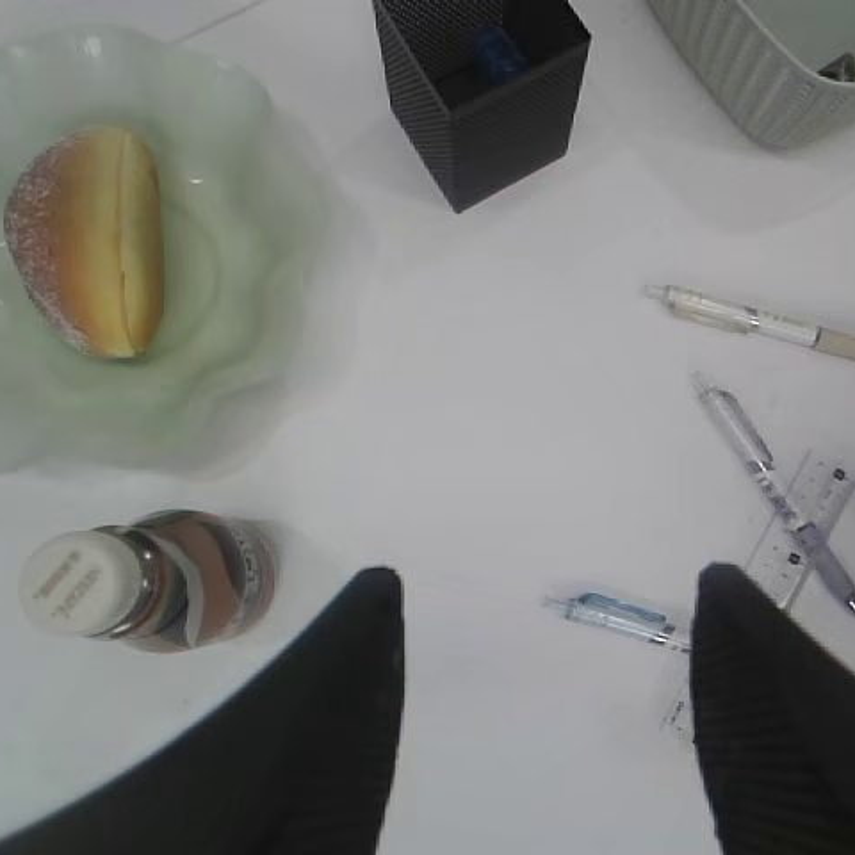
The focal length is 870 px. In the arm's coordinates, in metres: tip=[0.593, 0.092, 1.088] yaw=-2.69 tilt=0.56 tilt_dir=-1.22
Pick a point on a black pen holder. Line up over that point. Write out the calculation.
Black pen holder: at (481, 132)
Spot straight below the gripper: (499, 586)
Gap right in the picture ≈ -0.012 m
Gap up in the picture ≈ 0.202 m
Picture right, in the arm's axes = (cos(yaw), sin(yaw)) = (cos(-2.69), sin(-2.69)) = (-0.900, -0.436)
Picture up, in the arm's axes = (-sin(yaw), cos(yaw)) = (0.436, -0.900)
Move = gap right * picture right + gap up * picture up = -0.012 * (-0.900, -0.436) + 0.202 * (0.436, -0.900) = (0.099, -0.177) m
Goal = tip + move = (0.593, 0.092) + (0.099, -0.177) = (0.692, -0.085) m
Distance to move = sqrt(0.099^2 + (-0.177)^2) = 0.203 m
Already lined up (within 0.02 m)? 0.203 >= 0.02, so no
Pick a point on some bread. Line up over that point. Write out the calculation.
Bread: at (86, 209)
Spot straight below the gripper: (499, 586)
Gap right in the picture ≈ -0.189 m
Gap up in the picture ≈ 0.167 m
Picture right, in the arm's axes = (cos(yaw), sin(yaw)) = (cos(-2.69), sin(-2.69)) = (-0.900, -0.436)
Picture up, in the arm's axes = (-sin(yaw), cos(yaw)) = (0.436, -0.900)
Move = gap right * picture right + gap up * picture up = -0.189 * (-0.900, -0.436) + 0.167 * (0.436, -0.900) = (0.243, -0.068) m
Goal = tip + move = (0.593, 0.092) + (0.243, -0.068) = (0.836, 0.024) m
Distance to move = sqrt(0.243^2 + (-0.068)^2) = 0.252 m
Already lined up (within 0.02 m)? 0.252 >= 0.02, so no
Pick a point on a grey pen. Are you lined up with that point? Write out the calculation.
Grey pen: at (727, 410)
Spot straight below the gripper: (499, 586)
Gap right in the picture ≈ 0.117 m
Gap up in the picture ≈ 0.089 m
Picture right, in the arm's axes = (cos(yaw), sin(yaw)) = (cos(-2.69), sin(-2.69)) = (-0.900, -0.436)
Picture up, in the arm's axes = (-sin(yaw), cos(yaw)) = (0.436, -0.900)
Move = gap right * picture right + gap up * picture up = 0.117 * (-0.900, -0.436) + 0.089 * (0.436, -0.900) = (-0.066, -0.131) m
Goal = tip + move = (0.593, 0.092) + (-0.066, -0.131) = (0.527, -0.039) m
Distance to move = sqrt((-0.066)^2 + (-0.131)^2) = 0.147 m
Lined up (within 0.02 m)? 0.147 >= 0.02, so no
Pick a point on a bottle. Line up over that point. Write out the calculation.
Bottle: at (177, 579)
Spot straight below the gripper: (499, 586)
Gap right in the picture ≈ -0.116 m
Gap up in the picture ≈ 0.004 m
Picture right, in the arm's axes = (cos(yaw), sin(yaw)) = (cos(-2.69), sin(-2.69)) = (-0.900, -0.436)
Picture up, in the arm's axes = (-sin(yaw), cos(yaw)) = (0.436, -0.900)
Move = gap right * picture right + gap up * picture up = -0.116 * (-0.900, -0.436) + 0.004 * (0.436, -0.900) = (0.106, 0.047) m
Goal = tip + move = (0.593, 0.092) + (0.106, 0.047) = (0.699, 0.139) m
Distance to move = sqrt(0.106^2 + 0.047^2) = 0.116 m
Already lined up (within 0.02 m)? 0.116 >= 0.02, so no
